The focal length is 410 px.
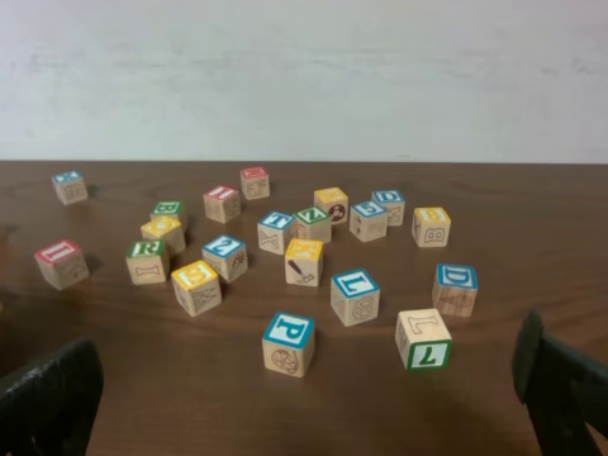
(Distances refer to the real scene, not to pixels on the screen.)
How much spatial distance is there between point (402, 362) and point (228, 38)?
0.458 m

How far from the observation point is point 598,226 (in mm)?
460

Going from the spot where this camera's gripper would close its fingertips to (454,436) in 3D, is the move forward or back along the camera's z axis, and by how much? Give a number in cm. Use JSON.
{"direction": "forward", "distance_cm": 16.0}

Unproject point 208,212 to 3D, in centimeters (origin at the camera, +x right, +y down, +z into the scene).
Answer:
(-11.1, -1.9, 47.9)

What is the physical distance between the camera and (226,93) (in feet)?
1.905

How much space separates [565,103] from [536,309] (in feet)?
1.207

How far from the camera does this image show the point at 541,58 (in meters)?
0.538

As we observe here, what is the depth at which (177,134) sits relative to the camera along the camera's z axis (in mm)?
615

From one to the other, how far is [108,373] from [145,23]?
449 mm

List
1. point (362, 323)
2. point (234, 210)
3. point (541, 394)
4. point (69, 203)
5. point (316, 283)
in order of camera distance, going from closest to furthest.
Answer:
point (541, 394)
point (362, 323)
point (316, 283)
point (234, 210)
point (69, 203)

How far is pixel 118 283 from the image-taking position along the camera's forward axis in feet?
1.274

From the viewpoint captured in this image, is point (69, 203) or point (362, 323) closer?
point (362, 323)

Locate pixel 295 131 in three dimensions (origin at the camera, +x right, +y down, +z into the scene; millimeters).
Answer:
(-12, -143, 606)

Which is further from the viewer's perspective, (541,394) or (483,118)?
(483,118)

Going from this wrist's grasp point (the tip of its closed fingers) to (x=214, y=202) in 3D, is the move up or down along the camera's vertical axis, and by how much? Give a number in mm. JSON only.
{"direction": "up", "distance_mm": 64}

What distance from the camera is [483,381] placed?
0.288 meters

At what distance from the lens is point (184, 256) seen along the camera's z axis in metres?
0.422

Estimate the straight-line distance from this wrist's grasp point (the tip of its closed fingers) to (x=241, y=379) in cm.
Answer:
21.7

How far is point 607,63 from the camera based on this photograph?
53.8cm

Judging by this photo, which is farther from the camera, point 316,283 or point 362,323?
point 316,283

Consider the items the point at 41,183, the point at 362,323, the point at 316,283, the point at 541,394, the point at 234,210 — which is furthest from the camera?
the point at 41,183

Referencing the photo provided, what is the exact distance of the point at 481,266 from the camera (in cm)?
40.0

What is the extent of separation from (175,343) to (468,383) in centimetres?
22.0

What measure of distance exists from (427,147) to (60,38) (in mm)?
535

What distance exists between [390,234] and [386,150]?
20.8cm

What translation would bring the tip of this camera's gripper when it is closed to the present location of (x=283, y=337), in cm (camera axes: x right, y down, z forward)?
(-1.4, 4.1, 19.0)

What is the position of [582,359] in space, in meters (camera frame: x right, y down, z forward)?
(0.053, 0.025, 0.077)
